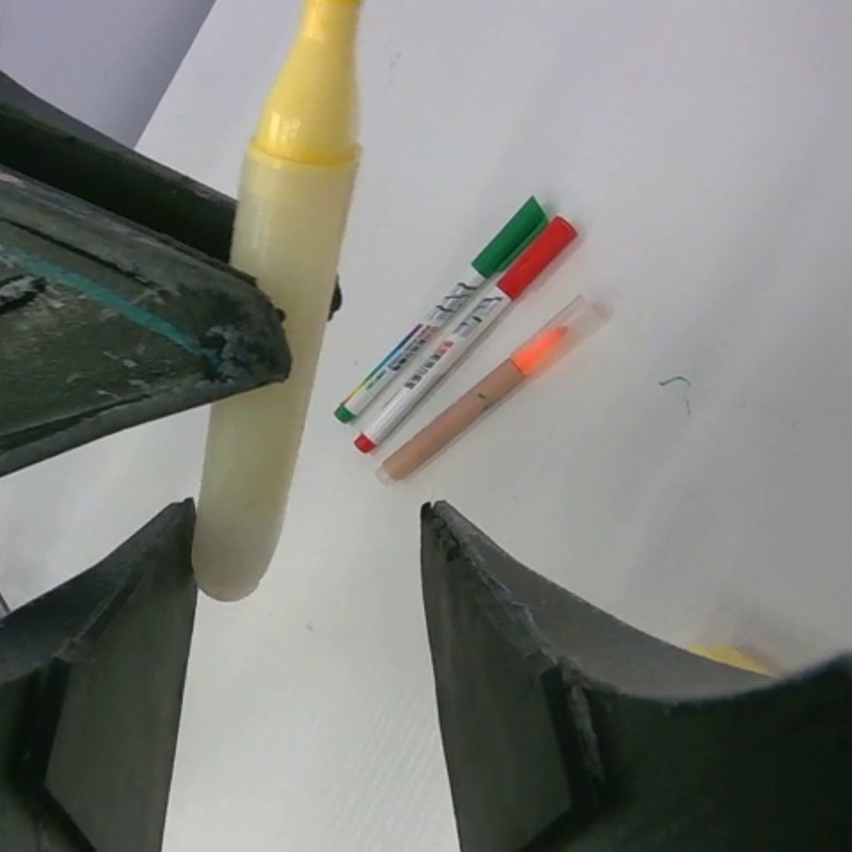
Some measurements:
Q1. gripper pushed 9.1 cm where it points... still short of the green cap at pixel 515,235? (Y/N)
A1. Y

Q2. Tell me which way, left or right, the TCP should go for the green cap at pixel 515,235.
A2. right

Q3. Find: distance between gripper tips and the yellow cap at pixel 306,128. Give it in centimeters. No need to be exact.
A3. ~8 cm

